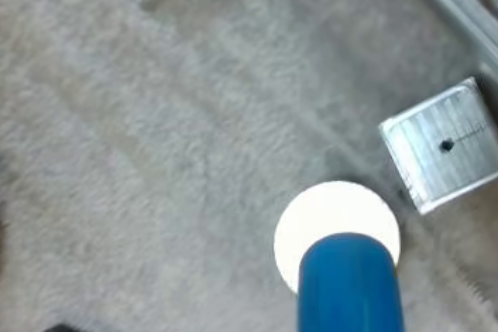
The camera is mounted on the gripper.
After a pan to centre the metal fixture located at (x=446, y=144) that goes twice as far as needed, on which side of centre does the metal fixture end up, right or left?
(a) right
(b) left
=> b
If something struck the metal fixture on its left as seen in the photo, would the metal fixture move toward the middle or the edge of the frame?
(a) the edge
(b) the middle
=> a
